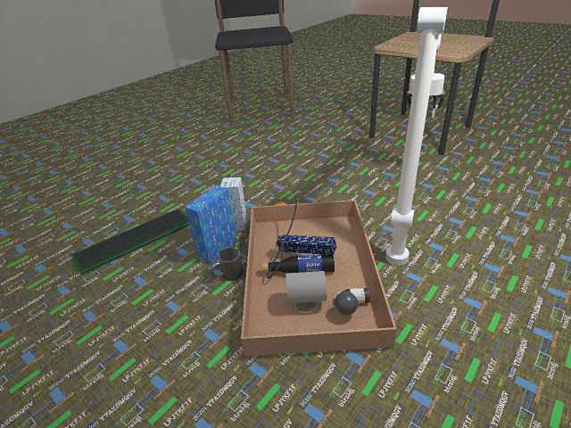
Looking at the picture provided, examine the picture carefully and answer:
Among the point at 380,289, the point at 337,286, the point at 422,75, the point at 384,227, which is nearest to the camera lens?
the point at 422,75

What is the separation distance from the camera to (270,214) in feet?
4.864

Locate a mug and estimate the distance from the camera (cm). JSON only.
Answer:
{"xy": [228, 267], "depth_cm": 122.0}

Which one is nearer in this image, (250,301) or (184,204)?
(250,301)

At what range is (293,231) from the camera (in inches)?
56.81

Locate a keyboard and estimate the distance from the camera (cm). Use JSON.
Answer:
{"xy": [129, 241], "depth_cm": 143.9}

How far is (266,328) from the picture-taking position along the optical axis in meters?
1.088

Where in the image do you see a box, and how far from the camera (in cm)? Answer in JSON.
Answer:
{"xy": [236, 201], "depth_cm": 139.1}

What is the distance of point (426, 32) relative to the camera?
935 mm

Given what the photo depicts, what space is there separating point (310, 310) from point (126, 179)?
1.226 m

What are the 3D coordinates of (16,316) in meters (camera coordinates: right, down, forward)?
(-0.842, 0.323, 1.190)

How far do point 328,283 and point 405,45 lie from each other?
4.084ft

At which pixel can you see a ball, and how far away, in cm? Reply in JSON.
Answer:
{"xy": [346, 303], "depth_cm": 105.0}

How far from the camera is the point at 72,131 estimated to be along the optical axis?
243.8 cm

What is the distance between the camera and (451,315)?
1.086 m

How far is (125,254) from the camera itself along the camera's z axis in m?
1.397

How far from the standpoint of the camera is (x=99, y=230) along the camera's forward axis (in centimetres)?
153.7

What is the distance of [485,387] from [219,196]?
91.8 cm

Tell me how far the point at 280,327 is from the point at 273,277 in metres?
0.202

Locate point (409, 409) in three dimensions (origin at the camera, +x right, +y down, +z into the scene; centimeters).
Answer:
(28.6, 45.3, 87.9)

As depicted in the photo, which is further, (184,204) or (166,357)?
(184,204)
